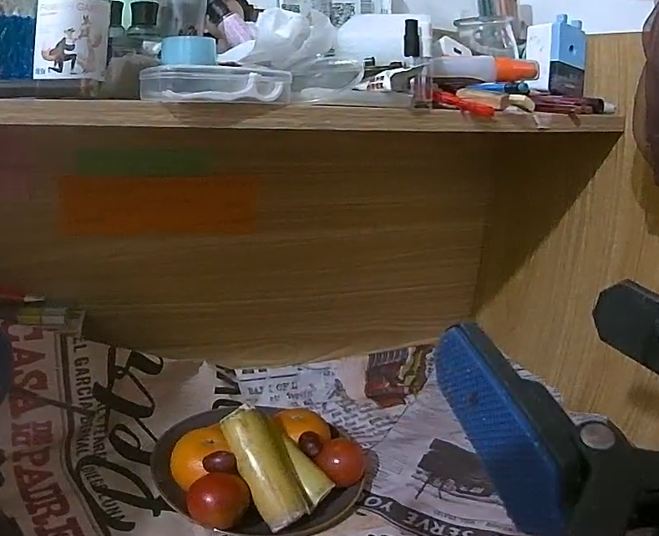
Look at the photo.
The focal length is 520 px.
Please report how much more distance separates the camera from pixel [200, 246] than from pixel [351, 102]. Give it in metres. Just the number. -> 0.209
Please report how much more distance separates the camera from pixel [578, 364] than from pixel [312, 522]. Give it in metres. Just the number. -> 0.125
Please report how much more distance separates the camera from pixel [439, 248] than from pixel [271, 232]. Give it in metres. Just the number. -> 0.094
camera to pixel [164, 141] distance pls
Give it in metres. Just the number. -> 0.481
